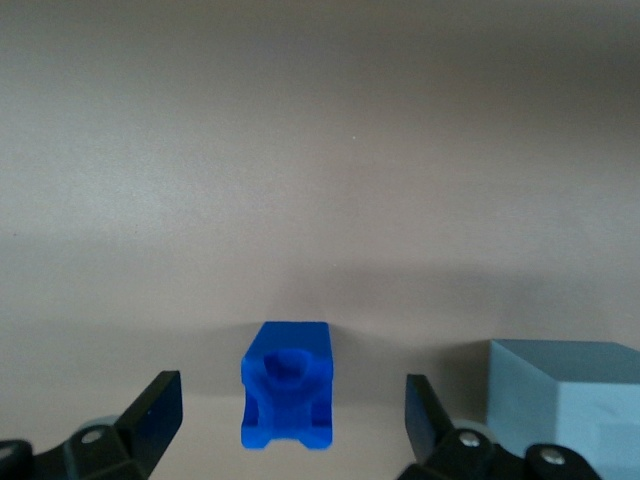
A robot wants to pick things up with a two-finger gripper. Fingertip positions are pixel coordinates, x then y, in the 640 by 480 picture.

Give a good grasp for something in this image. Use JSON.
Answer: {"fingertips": [[229, 387], [353, 377]]}

